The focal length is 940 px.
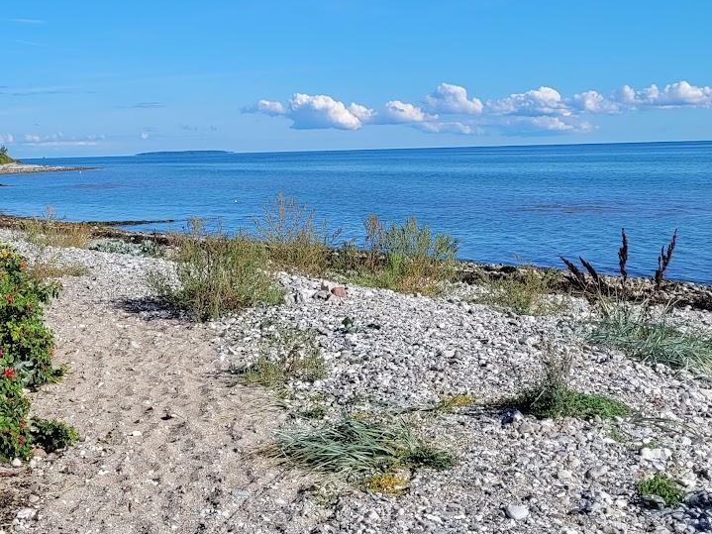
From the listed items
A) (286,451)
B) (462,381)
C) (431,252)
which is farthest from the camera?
(431,252)

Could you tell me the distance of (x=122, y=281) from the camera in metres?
15.2

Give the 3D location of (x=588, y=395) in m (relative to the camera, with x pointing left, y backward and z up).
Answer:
(-2.01, -8.56, -1.10)

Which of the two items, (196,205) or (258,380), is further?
(196,205)

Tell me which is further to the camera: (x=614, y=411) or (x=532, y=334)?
(x=532, y=334)

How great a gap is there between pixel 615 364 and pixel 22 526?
6247mm

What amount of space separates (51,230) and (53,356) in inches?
463

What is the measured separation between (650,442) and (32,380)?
215 inches

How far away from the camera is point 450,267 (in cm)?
1747

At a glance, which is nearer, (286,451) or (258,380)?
(286,451)

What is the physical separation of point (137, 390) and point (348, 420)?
2567 mm

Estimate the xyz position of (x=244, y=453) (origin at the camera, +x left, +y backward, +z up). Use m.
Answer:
(0.88, -7.39, -1.42)

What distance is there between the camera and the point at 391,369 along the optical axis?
32.2ft

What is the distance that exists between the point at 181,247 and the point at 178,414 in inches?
250

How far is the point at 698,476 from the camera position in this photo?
22.6 ft

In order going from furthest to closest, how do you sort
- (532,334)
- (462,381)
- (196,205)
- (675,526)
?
(196,205) > (532,334) > (462,381) > (675,526)

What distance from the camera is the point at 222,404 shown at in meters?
8.69

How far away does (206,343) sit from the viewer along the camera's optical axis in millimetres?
11123

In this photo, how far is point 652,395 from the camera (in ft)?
29.0

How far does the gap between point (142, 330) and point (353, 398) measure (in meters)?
3.97

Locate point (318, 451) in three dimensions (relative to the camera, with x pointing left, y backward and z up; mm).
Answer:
(298, -7194, -1356)

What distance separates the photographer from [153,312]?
12.8 meters

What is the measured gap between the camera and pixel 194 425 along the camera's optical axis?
807cm
